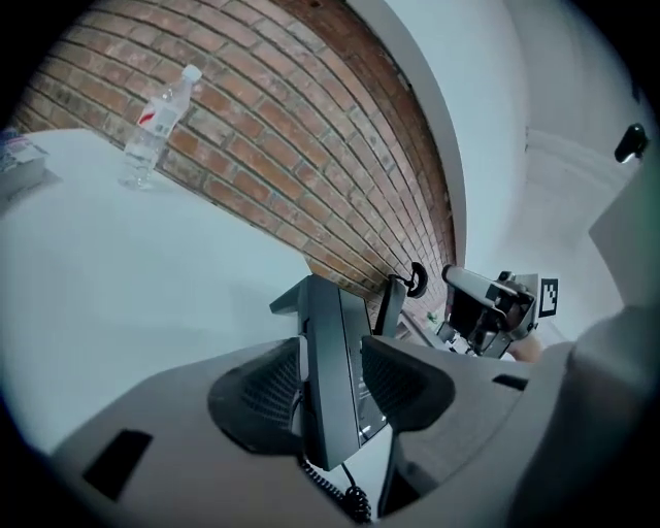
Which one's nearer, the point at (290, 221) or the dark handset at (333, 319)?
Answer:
The dark handset at (333, 319) is nearer the lens.
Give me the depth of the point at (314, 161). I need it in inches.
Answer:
Close to 15.4 in.
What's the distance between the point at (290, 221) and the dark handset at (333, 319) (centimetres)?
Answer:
37.8 cm or so.
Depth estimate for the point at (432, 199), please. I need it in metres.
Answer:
The point at (432, 199) sits about 0.679 m away.
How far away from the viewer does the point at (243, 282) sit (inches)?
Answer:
The depth is 9.1 in.
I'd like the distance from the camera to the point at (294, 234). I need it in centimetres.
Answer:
Close to 49.5 cm.
